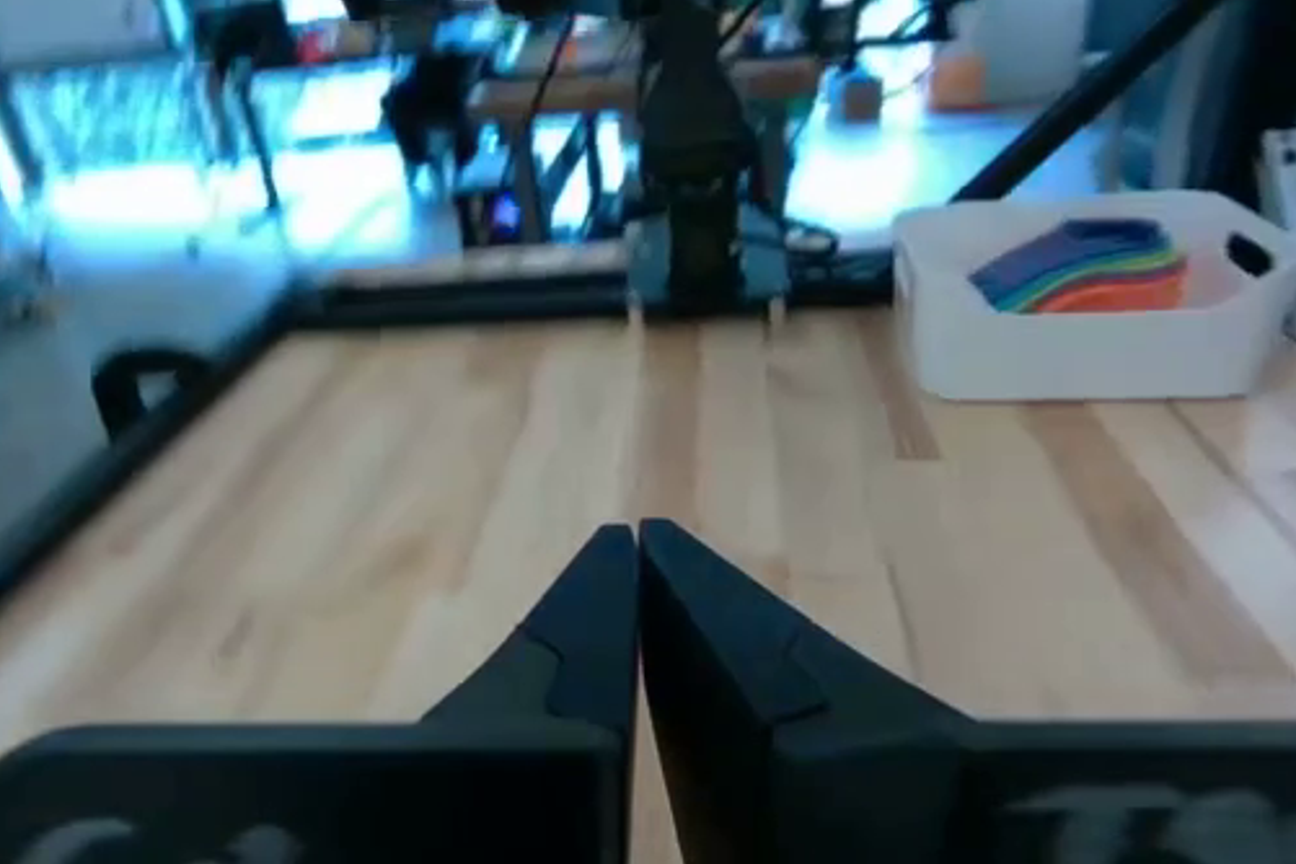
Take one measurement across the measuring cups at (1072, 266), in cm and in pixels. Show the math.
Actual span ≈ 12.5 cm
Opposite edges: (976, 269), (1185, 264)
Span in the image = √((1185 - 976)² + (269 - 264)²) = 209 px
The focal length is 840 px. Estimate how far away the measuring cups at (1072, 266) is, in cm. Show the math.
Distance from the camera = focal length · actual span / span in the image = 840 · 12.5 / 209 = 50.2 cm
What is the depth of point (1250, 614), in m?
0.345
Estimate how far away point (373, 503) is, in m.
0.504
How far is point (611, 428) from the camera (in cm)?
54.9
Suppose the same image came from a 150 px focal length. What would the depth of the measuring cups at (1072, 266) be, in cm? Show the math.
Distance from the camera = focal length · actual span / span in the image = 150 · 12.5 / 209 = 9.0 cm
